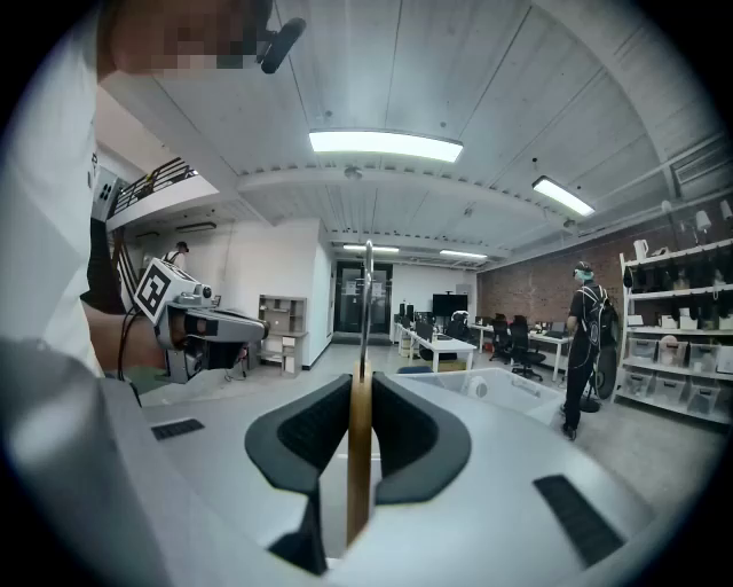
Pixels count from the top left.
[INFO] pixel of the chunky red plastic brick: Not in frame.
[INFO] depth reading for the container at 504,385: 2.2 ft.
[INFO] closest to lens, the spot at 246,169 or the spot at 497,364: The spot at 246,169.
